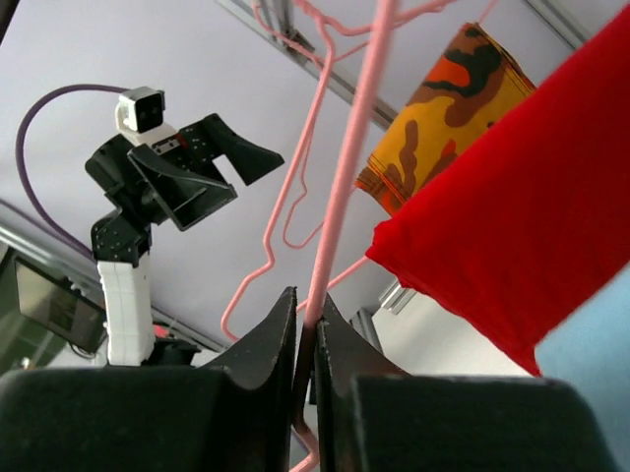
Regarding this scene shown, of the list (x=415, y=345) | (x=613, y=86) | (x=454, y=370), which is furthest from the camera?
(x=415, y=345)

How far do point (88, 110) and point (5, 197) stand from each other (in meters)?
0.269

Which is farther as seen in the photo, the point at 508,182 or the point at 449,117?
the point at 449,117

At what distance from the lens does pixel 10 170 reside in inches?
30.68

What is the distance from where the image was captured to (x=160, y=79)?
28.72 inches

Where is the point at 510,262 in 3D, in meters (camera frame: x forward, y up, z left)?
(0.245, -0.015, -0.125)

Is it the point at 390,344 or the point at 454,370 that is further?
the point at 390,344

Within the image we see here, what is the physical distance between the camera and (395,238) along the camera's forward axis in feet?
0.849

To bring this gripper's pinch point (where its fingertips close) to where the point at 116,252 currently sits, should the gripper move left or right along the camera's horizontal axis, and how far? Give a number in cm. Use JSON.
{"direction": "left", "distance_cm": 26.2}

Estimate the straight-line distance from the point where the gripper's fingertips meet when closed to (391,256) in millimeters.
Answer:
126

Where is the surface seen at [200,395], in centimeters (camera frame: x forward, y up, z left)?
(3.2, -1.3, 1.0)

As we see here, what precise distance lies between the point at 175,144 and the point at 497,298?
0.380m

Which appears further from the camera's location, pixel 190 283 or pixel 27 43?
pixel 190 283

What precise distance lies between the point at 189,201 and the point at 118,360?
0.334m

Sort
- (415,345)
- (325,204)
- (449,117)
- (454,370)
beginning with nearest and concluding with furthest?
(449,117)
(454,370)
(415,345)
(325,204)

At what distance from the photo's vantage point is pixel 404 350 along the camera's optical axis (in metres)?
0.718

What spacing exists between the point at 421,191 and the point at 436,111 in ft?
0.742

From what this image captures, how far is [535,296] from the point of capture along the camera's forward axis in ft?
0.822

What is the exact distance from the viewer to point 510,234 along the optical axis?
0.786 ft

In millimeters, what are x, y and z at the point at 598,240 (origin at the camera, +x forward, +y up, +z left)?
(229, -1, -170)

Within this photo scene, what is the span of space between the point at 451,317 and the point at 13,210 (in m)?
0.907

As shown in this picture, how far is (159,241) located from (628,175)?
0.829 metres

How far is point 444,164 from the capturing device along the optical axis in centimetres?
44.7

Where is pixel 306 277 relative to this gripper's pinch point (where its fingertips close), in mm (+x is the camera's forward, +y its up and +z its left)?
(773, -71, 16)

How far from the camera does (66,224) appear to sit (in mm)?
828

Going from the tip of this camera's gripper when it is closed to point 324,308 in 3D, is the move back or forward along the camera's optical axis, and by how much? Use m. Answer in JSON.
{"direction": "back", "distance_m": 0.034}

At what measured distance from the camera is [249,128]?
77.2cm
